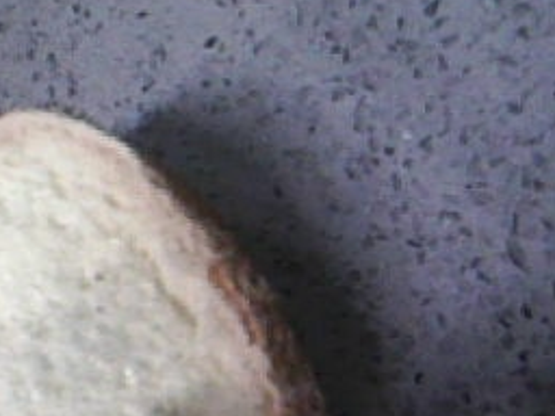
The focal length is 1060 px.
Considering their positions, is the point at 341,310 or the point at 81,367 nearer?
the point at 81,367

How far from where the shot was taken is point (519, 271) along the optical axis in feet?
0.52

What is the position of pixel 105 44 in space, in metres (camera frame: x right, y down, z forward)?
(-0.033, -0.031, 0.201)

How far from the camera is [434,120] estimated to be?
17.1 cm

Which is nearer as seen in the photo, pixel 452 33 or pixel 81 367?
pixel 81 367

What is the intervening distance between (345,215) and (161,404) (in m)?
0.05

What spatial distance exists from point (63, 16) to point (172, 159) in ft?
0.13

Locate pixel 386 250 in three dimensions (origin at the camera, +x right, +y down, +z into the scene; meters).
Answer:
(0.017, 0.007, 0.168)

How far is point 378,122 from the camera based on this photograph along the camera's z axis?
0.17 metres

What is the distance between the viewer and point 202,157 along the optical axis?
18.6cm

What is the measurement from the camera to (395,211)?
0.556 ft

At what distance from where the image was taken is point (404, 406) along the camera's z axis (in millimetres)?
160

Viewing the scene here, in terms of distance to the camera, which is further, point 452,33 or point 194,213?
point 452,33

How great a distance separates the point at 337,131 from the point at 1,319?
0.06 metres

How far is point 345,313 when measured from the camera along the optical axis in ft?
0.55

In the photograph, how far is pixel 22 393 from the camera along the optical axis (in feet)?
0.48

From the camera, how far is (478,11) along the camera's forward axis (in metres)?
0.17

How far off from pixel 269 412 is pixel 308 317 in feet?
0.12

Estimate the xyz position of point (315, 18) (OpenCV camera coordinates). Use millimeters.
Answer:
(7, -33, 185)

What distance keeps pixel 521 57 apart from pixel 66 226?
75 mm
